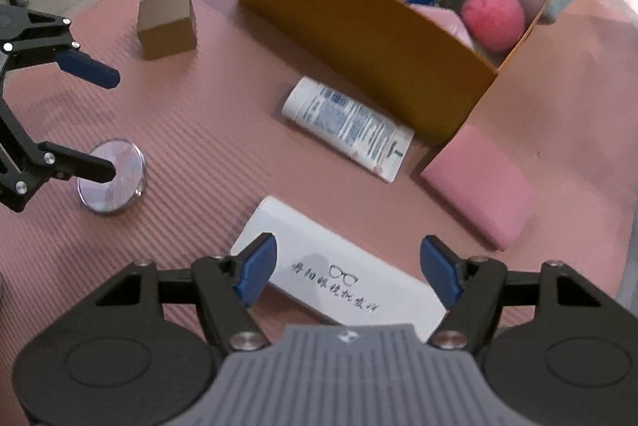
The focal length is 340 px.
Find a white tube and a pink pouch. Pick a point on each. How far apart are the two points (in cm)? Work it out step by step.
White tube: pixel (348, 125), depth ≈ 27.8 cm
Pink pouch: pixel (481, 190), depth ≈ 27.2 cm
Difference in the image plane ≈ 12.2 cm
Depth difference = 27.8 − 27.2 = 0.6 cm
Distance = √(difference in the image plane² + depth difference²) = √(12.2² + 0.6²) = 12.2 cm
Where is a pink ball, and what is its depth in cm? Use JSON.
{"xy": [492, 18], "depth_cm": 34.1}
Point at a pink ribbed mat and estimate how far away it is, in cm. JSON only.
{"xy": [208, 107], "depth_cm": 28.7}
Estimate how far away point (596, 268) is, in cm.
27.0
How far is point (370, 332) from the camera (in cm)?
6.1
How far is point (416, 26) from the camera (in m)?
0.228
